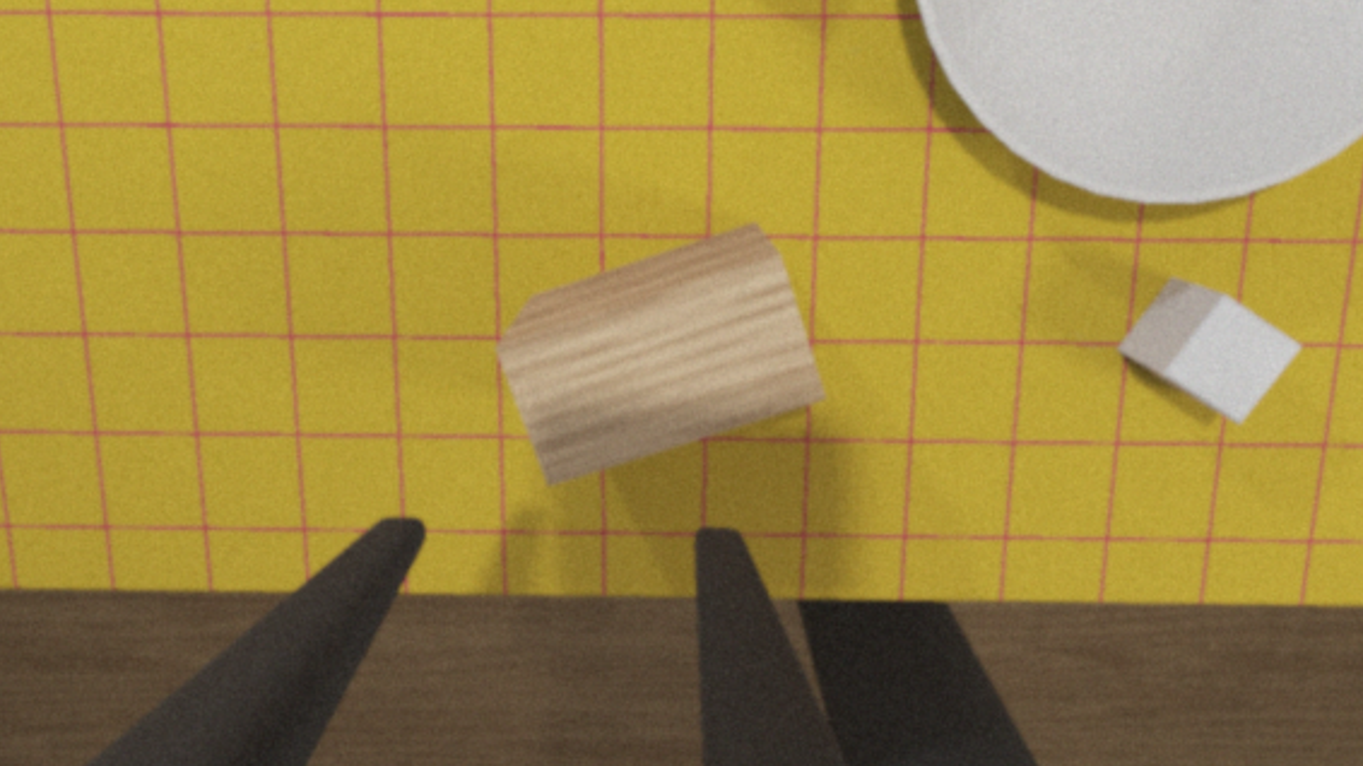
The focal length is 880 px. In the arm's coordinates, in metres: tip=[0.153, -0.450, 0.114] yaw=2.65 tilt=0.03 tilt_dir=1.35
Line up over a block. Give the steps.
Block: at (658, 355)
Where the gripper would land: (606, 346)
Offset right in the image ≈ 0.015 m
Offset up in the image ≈ -0.002 m
Image right, in the arm's axes = (cos(yaw), sin(yaw)) = (cos(2.65), sin(2.65)) = (-0.882, 0.472)
Image up, in the arm's axes = (-sin(yaw), cos(yaw)) = (-0.472, -0.882)
Move = offset right × image right + offset up × image up = 0.015 × (-0.882, 0.472) + (-0.002) × (-0.472, -0.882) = (-0.012, 0.009) m
Goal = tip + move = (0.153, -0.450) + (-0.012, 0.009) = (0.141, -0.441) m
Distance to move = √((-0.012)² + 0.009²) = 0.015 m
Already lined up (within 0.02 m)? 0.015 < 0.02, so yes
